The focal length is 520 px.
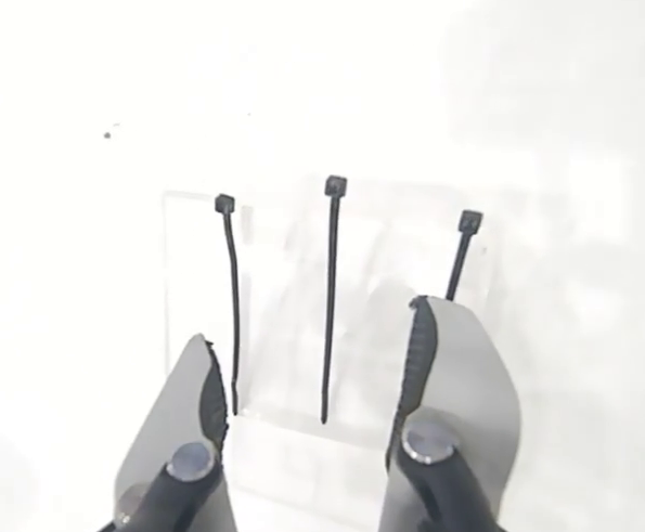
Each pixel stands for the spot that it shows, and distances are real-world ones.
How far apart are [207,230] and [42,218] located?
83mm

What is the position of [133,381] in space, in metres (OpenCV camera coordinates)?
(-0.083, 0.053, 0.211)

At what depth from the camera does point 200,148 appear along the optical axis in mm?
182

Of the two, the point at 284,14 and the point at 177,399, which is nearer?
the point at 177,399

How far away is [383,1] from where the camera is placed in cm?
15.4

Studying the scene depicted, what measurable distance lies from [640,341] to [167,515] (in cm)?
14.1

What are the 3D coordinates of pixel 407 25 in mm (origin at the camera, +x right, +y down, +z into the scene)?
(25, -66, 153)

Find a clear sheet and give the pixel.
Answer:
(181, 234)

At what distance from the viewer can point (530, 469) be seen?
0.156 meters

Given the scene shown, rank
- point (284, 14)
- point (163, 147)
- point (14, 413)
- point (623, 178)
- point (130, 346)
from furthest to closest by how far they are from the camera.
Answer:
point (14, 413), point (130, 346), point (163, 147), point (284, 14), point (623, 178)

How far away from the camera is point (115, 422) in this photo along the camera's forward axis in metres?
0.219

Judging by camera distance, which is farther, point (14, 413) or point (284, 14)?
point (14, 413)

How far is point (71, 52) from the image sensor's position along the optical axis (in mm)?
195

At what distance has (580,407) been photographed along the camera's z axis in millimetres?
149

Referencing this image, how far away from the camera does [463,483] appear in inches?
2.60

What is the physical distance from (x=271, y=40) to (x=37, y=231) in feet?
0.431

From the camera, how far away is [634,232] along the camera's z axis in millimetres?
140

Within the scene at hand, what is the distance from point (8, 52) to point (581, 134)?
8.26 inches
